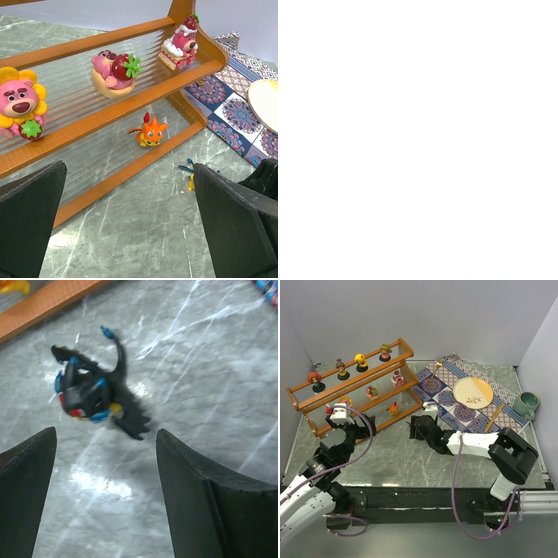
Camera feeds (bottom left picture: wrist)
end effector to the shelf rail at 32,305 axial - 5 inches
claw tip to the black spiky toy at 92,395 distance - 1 inch
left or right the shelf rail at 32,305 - left
